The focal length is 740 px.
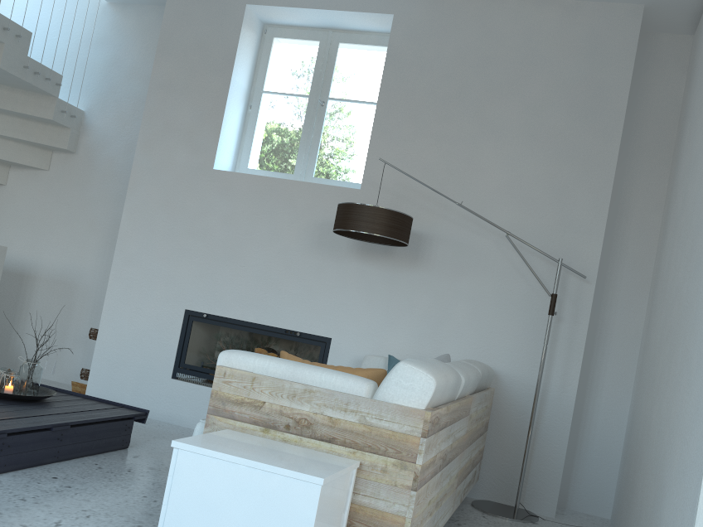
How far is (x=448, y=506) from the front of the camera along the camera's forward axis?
10.6ft

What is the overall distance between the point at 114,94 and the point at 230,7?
1451 mm

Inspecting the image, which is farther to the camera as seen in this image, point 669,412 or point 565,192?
point 565,192

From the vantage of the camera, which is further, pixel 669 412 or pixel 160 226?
pixel 160 226

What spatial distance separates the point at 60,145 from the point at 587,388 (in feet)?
15.0

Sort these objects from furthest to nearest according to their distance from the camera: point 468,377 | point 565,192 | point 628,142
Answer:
point 628,142 > point 565,192 > point 468,377

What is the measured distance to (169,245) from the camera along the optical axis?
5.35 metres

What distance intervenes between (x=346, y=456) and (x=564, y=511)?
2.72 metres

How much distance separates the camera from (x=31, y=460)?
3414 mm

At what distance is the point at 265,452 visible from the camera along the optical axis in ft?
7.57

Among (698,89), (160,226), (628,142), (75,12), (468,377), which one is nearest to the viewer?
(468,377)

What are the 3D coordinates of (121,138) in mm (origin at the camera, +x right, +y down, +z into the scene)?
(-1911, -1035, 6209)

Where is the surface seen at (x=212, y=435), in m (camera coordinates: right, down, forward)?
(-0.46, 0.57, 2.43)

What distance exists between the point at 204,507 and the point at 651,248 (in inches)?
143

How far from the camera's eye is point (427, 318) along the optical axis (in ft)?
15.6

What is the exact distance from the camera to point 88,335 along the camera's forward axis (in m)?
6.06

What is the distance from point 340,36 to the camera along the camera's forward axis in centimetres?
552

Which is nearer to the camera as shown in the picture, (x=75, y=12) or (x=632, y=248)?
(x=632, y=248)

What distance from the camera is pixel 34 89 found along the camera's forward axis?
5888 millimetres

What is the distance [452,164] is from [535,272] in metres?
0.90

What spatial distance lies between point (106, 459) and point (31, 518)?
3.54 ft

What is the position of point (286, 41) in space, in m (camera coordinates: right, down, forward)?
(-0.49, -1.68, 5.65)

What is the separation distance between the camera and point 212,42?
5459 mm
